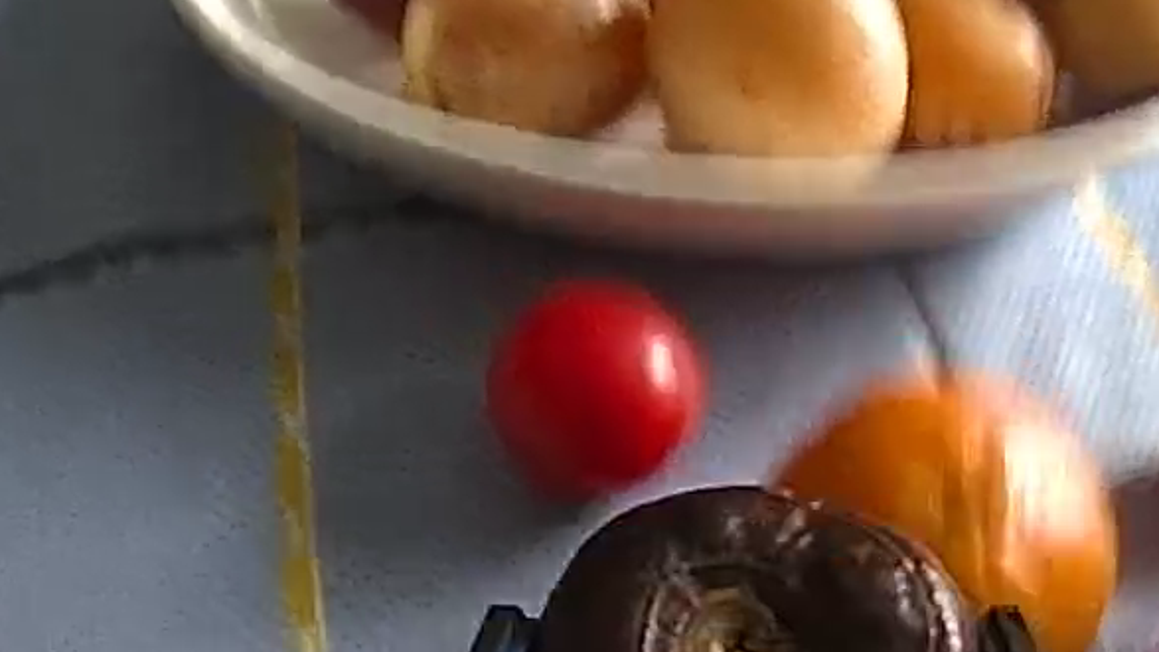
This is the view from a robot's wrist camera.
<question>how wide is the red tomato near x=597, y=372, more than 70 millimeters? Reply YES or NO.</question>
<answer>NO</answer>
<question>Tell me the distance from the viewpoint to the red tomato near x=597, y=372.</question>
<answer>167 millimeters</answer>
